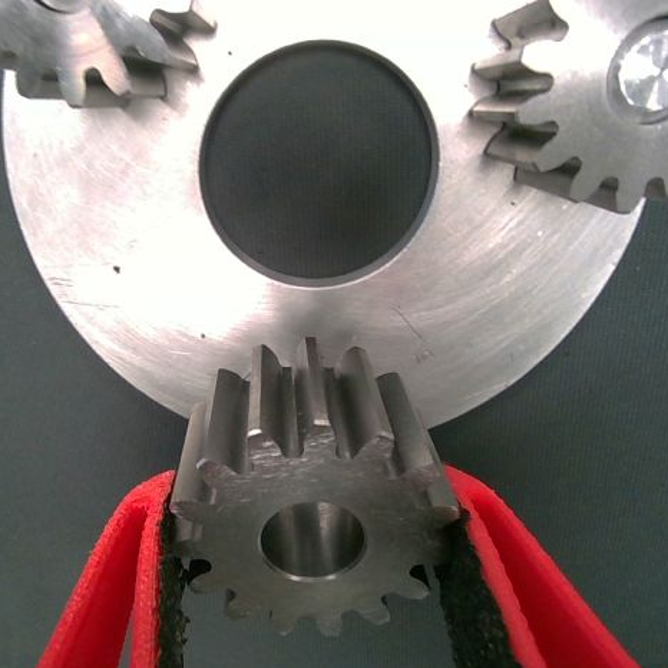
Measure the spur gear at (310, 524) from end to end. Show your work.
Actual span ≈ 4.8 cm
Endpoints: (284, 633), (353, 349)
Span in the image = sqrt((353 - 284)^2 + (633 - 349)^2) = 292 px
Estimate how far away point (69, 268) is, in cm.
12.7
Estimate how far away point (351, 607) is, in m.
0.087
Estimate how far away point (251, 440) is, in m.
0.074
